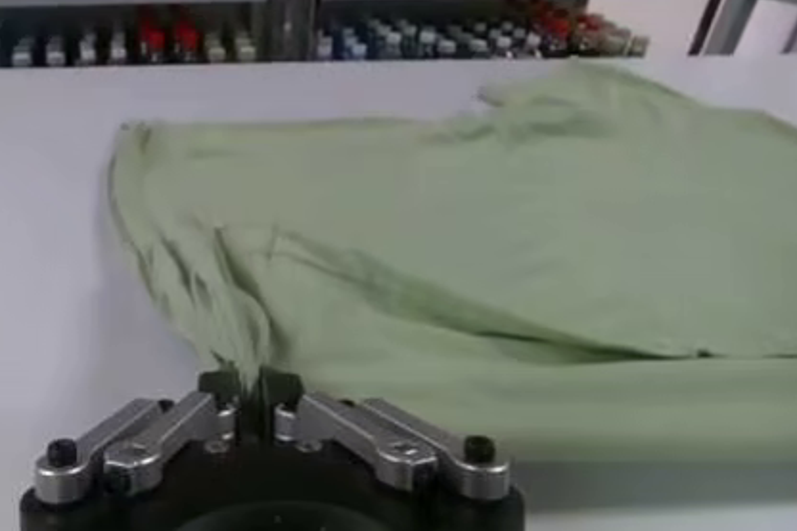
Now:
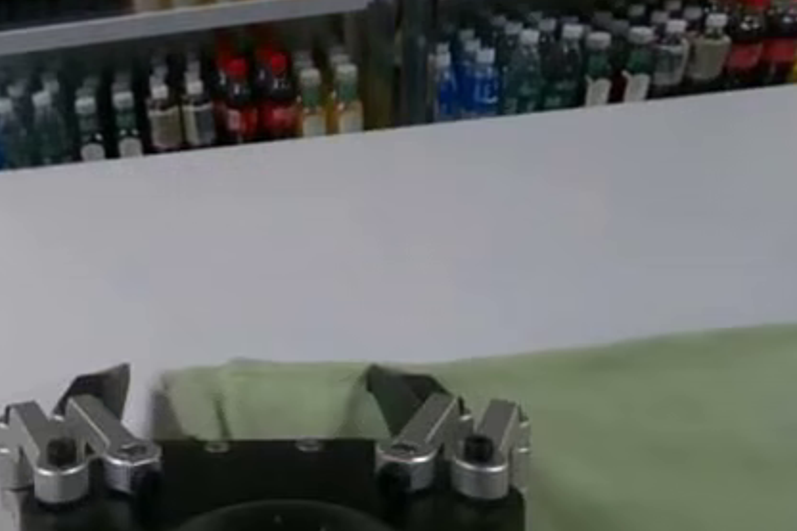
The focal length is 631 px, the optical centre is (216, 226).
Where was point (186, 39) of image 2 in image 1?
[114, 14]
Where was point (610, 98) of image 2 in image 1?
hidden
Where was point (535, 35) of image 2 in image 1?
[398, 37]
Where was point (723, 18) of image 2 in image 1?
[538, 39]
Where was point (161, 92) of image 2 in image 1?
[90, 55]
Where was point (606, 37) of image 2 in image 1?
[452, 45]
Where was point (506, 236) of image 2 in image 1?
[291, 114]
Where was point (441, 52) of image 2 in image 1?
[324, 44]
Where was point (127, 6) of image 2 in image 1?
out of view
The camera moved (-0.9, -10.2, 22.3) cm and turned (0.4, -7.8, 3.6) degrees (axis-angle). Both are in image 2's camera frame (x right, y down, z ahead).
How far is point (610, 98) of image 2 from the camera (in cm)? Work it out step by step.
Match in image 1: hidden, so can't triangulate
Depth by eye ≈ 124.4 cm
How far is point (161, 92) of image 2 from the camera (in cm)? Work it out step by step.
Match in image 1: (90, 55)
Lens distortion: small
Corrected for the turn = (90, 55) rotated by (-0.4, 7.8, -3.6) degrees = (168, 68)
Shift in y = 68 - 92 = -24 px
Pixels from centre = 68 - 226 = -158 px
Depth = (focal length · move down - pixels from centre · move ahead) / shift = (631 · (-10.2) - (-158) · 22.3) / (-24) = (-6436.2 - (-3523.4)) / (-24) = -2912.8 / (-24) = 121.4 cm
